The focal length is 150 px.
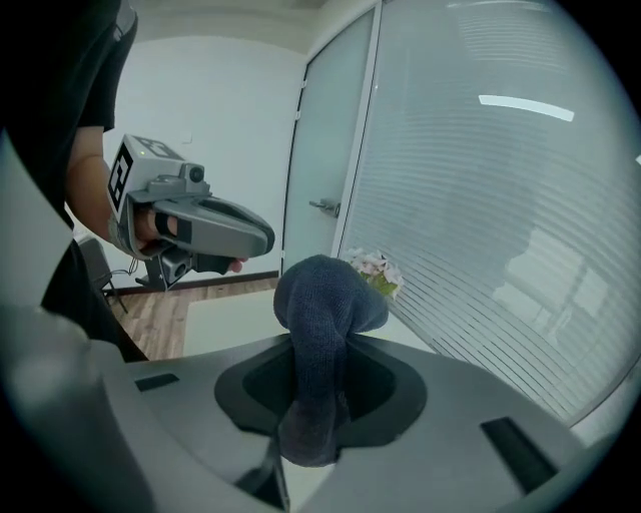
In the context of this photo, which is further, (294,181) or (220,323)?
(294,181)

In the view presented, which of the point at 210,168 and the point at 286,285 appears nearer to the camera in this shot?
the point at 286,285

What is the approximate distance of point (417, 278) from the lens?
42.1 centimetres

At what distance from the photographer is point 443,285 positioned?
1.145 ft

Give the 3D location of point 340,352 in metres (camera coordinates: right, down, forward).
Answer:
(0.011, 0.056, 0.080)

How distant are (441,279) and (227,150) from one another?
5.239 feet

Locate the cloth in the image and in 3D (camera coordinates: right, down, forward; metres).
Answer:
(326,296), at (0.003, 0.024, 0.090)

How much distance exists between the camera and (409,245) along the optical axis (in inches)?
17.30

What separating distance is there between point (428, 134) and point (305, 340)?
0.57 meters

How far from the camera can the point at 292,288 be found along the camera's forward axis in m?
0.10

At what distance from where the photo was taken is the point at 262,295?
0.47m

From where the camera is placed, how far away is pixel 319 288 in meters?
0.09

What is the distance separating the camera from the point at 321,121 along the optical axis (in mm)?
771

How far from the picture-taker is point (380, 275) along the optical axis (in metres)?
0.40

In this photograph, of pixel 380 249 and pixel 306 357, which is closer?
pixel 306 357

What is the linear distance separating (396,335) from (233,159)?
1576mm

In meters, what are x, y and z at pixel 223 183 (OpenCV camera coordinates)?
(-0.841, -0.627, 1.110)

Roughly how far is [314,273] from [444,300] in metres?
0.44
